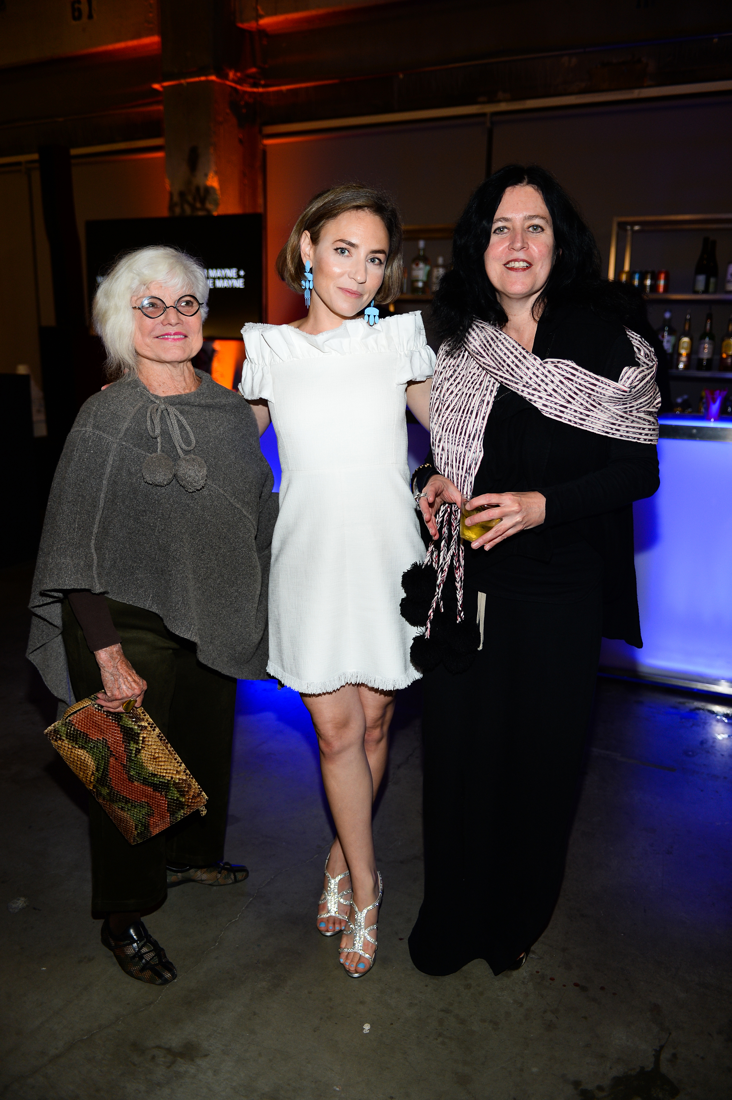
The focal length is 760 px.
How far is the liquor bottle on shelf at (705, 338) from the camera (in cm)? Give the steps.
Edge pixels: (710, 312), (703, 370)
Real size ≈ 39.0 cm
Size in the image = √((710 - 703)² + (370 - 312)²) = 58 px
Depth = focal length × real size / size in the image = 760 × 39.0 / 58 = 511.0 cm
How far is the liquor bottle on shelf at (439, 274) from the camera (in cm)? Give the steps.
Edge pixels: (444, 259), (429, 290)
Real size ≈ 26.4 cm
Size in the image = √((444 - 429)² + (290 - 259)²) = 34 px
Depth = focal length × real size / size in the image = 760 × 26.4 / 34 = 590.1 cm
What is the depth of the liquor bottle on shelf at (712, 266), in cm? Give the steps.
Edge pixels: (714, 239), (712, 293)
Real size ≈ 36.5 cm
Size in the image = √((714 - 712)² + (293 - 239)²) = 54 px
Depth = focal length × real size / size in the image = 760 × 36.5 / 54 = 513.7 cm
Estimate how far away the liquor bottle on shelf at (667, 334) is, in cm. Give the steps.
Edge pixels: (669, 309), (669, 359)
Real size ≈ 34.0 cm
Size in the image = 359 - 309 = 50 px
Depth = focal length × real size / size in the image = 760 × 34.0 / 50 = 516.8 cm
